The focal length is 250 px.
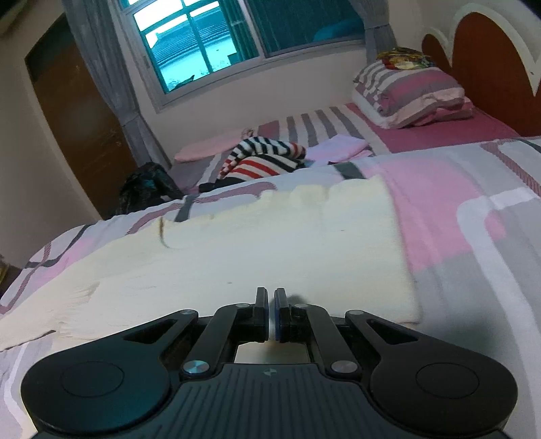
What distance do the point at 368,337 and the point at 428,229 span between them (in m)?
0.161

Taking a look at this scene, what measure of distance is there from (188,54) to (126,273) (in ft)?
6.258

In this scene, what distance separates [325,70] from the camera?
1.433 meters

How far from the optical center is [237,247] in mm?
242

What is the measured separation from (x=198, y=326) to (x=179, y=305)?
13.6cm

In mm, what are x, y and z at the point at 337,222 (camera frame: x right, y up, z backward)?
(62, 11, -225)

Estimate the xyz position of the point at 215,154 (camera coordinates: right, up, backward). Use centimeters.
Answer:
(-34.0, 49.1, -147.4)

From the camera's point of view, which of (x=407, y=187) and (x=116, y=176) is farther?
(x=116, y=176)

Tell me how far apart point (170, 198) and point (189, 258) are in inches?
26.55

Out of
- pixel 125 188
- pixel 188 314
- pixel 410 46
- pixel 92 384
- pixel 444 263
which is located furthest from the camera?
pixel 410 46

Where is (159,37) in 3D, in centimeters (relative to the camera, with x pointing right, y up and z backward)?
(-85.3, 151.6, -135.4)

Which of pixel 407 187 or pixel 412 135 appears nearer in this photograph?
pixel 407 187

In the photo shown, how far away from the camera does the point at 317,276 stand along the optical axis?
187 millimetres

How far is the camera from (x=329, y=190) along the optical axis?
0.878 ft

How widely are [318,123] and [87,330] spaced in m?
1.438

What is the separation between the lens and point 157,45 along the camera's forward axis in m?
1.393

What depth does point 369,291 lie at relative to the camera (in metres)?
0.162

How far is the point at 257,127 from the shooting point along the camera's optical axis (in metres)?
1.640

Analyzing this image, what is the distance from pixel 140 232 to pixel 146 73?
1840mm

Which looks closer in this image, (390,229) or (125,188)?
(390,229)

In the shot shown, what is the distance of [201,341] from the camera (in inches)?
2.69

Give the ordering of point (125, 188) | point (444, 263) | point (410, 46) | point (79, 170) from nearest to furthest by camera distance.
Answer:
point (444, 263), point (125, 188), point (410, 46), point (79, 170)

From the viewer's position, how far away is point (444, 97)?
0.816 meters
